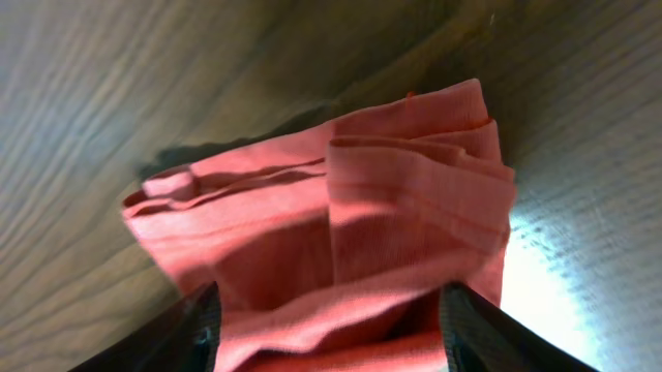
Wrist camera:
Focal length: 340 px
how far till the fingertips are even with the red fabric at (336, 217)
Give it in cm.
2 cm
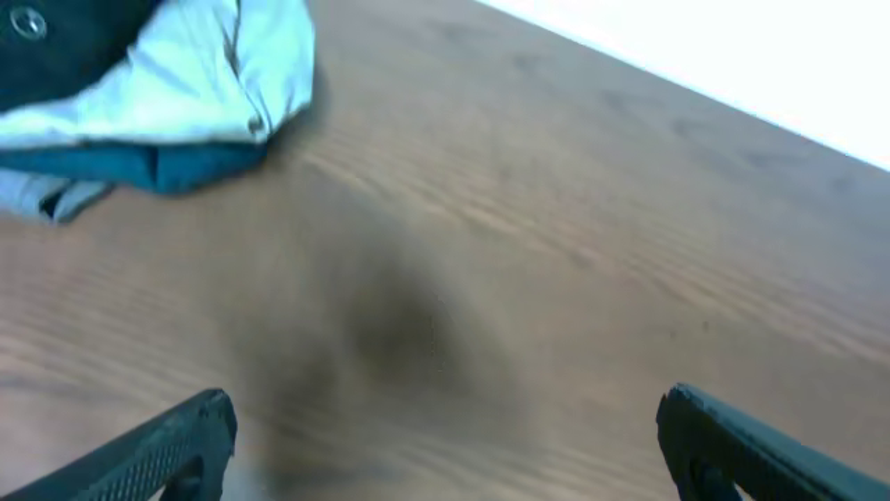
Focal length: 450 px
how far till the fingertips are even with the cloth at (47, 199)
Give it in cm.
17 cm
